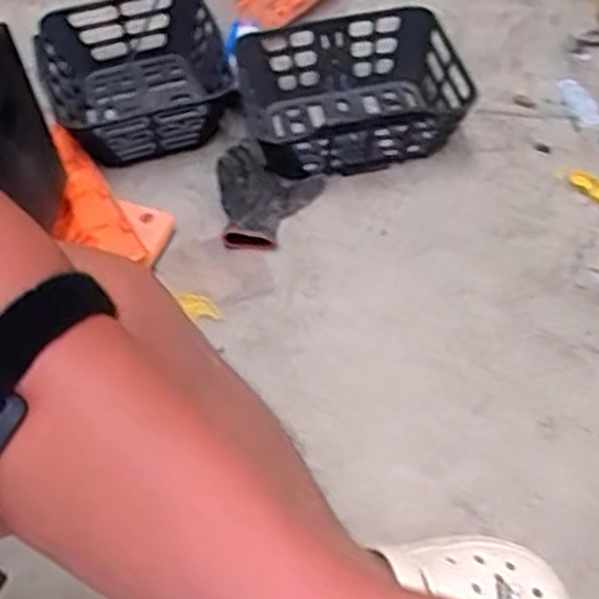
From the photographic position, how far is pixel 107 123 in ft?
3.821

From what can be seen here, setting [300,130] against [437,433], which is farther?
[300,130]

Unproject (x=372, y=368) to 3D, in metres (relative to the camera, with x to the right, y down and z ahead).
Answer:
(0.087, 0.082, 0.928)

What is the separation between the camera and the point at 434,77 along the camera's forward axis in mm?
1131

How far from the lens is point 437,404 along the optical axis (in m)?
0.896

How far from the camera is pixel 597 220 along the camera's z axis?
1033 mm

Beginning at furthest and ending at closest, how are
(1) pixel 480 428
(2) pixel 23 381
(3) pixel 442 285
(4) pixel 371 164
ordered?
1. (4) pixel 371 164
2. (3) pixel 442 285
3. (1) pixel 480 428
4. (2) pixel 23 381

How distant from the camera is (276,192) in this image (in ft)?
3.554

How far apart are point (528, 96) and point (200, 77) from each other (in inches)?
19.87

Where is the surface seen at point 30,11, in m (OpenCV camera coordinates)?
(-0.489, -0.523, 1.414)

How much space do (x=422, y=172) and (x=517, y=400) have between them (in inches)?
14.65

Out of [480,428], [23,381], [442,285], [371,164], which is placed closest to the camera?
[23,381]

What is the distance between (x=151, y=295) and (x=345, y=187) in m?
0.733

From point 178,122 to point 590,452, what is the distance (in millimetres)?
725

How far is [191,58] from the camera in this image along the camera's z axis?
48.11 inches

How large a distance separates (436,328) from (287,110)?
44.1 cm

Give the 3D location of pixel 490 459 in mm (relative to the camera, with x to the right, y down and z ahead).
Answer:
(207, 173, 851)

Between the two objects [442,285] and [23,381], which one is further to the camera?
[442,285]

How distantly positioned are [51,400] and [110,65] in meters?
1.103

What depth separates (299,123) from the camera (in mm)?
1166

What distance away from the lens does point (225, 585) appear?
235 millimetres

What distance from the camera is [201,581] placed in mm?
238

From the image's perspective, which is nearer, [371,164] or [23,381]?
[23,381]
